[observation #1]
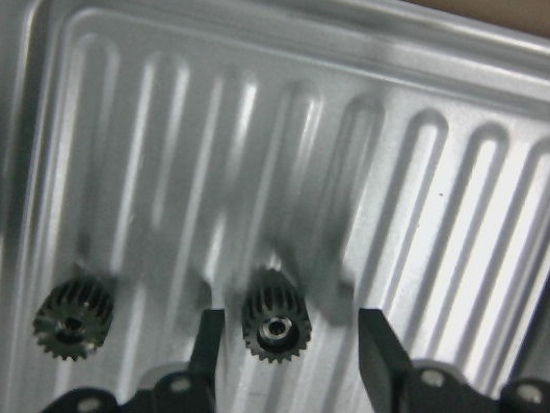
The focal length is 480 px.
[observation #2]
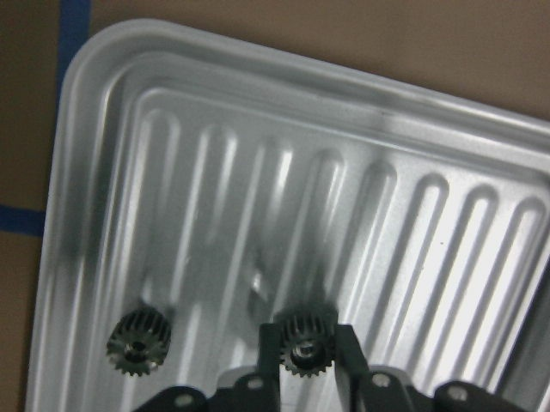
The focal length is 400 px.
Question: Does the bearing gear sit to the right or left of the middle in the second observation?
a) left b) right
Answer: a

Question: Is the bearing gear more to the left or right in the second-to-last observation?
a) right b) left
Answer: b

